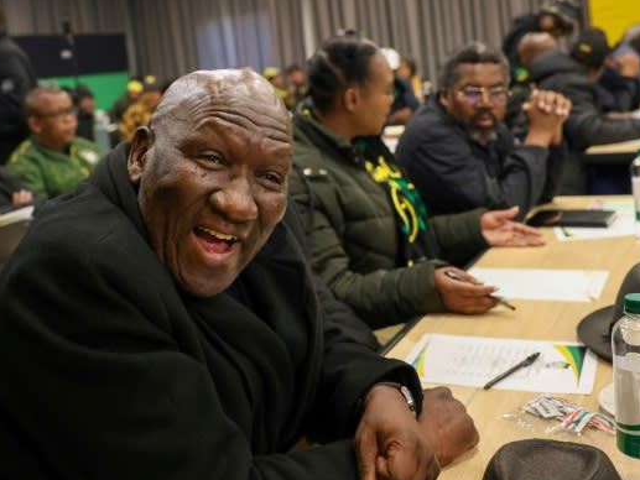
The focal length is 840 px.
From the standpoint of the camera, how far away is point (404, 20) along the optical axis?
11.3 m

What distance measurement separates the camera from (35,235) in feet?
3.28

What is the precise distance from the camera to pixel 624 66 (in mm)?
5786

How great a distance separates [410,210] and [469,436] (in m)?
1.30

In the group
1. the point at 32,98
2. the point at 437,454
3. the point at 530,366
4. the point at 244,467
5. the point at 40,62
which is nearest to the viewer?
the point at 244,467

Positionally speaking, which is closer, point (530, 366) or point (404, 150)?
point (530, 366)

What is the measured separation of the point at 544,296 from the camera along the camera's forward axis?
2.03 meters

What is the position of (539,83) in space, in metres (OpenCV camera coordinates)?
(1.17, -0.84, 4.57)

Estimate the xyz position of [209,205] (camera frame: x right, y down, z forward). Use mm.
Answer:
(-141, -44, 1077)

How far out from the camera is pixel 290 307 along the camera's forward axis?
131 cm

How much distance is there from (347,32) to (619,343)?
1691 millimetres

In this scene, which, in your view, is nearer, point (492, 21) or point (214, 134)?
point (214, 134)

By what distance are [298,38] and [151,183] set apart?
11123 mm

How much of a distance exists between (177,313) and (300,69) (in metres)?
10.6

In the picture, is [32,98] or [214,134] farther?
[32,98]

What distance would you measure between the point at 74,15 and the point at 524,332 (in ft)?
37.1

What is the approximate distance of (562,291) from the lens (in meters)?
2.05

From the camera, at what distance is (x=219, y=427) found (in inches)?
39.7

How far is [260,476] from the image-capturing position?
3.49 feet

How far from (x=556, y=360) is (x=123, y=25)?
12.2 meters

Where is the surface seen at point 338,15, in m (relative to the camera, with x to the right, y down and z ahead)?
(0.25, -3.08, 11.58)

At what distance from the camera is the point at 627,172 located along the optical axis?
4.56 metres

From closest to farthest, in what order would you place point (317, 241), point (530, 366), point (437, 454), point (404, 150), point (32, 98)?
point (437, 454) < point (530, 366) < point (317, 241) < point (404, 150) < point (32, 98)
